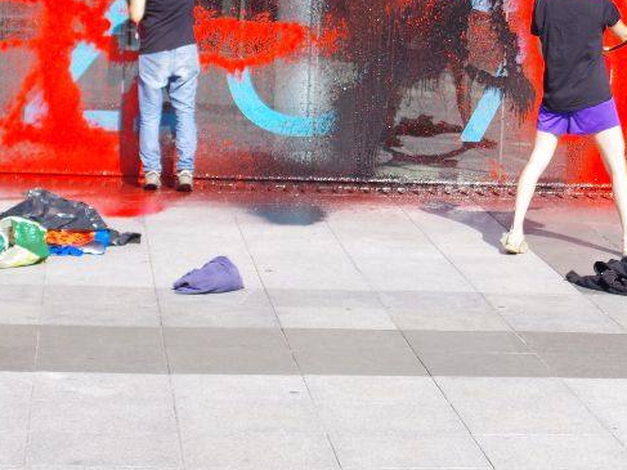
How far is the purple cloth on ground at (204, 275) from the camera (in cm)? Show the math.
Edge pixels: (173, 285), (243, 278)
True size ≈ 35.5 cm
Size in the image = √((243 - 173)² + (285 - 278)²) = 70 px
Focal length ≈ 1850 px
Depth = focal length × true size / size in the image = 1850 × 35.5 / 70 = 938.2 cm
